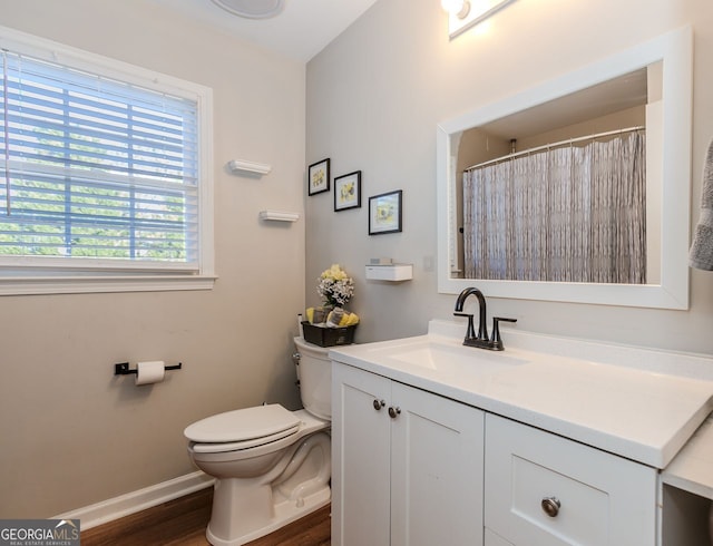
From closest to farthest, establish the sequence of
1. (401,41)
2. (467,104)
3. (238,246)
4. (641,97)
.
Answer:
(641,97), (467,104), (401,41), (238,246)

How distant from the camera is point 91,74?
1.76m

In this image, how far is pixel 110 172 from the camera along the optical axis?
1.82 meters

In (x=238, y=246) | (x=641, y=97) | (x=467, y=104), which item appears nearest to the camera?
(x=641, y=97)

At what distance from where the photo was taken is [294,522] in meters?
1.77

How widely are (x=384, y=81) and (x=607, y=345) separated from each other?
153 centimetres

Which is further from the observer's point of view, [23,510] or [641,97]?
[23,510]

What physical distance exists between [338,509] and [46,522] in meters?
1.34

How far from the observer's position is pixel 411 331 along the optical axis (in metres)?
1.76

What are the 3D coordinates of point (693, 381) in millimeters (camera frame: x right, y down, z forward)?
(861, 277, 960)

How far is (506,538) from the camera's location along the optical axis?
82 cm

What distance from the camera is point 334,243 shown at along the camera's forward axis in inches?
87.8

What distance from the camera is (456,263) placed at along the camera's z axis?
157 centimetres

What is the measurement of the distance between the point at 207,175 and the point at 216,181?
0.20 ft

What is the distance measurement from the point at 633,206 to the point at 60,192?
2.25 meters

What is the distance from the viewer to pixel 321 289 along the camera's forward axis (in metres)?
2.08

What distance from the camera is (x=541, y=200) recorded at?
132 cm

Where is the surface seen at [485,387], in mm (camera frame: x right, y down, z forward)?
(316, 280, 922)

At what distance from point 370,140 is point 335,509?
167 centimetres

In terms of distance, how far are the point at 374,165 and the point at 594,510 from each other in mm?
1631

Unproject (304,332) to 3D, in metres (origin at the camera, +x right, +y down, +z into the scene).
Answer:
(-0.28, 0.32, 2.04)

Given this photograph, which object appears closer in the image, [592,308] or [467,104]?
[592,308]
